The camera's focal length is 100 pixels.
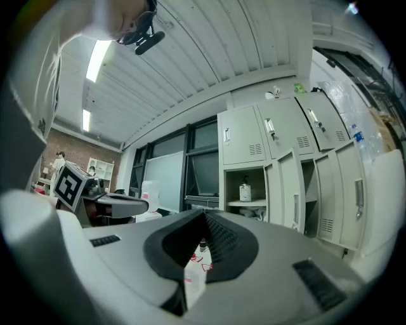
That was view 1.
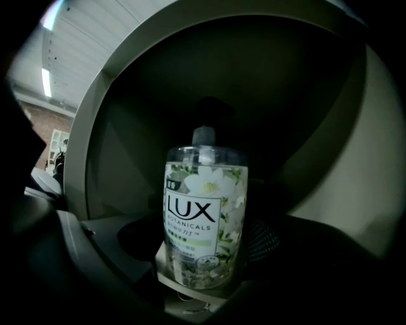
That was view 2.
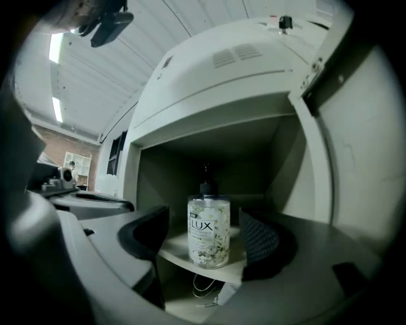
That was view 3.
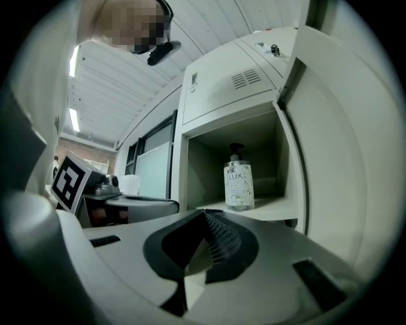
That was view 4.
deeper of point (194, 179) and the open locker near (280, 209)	point (194, 179)
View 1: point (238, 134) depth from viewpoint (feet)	2
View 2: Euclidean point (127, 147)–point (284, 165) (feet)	1
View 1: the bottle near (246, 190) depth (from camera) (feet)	2
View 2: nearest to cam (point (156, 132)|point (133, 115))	point (133, 115)
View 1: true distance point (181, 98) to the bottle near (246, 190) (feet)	6
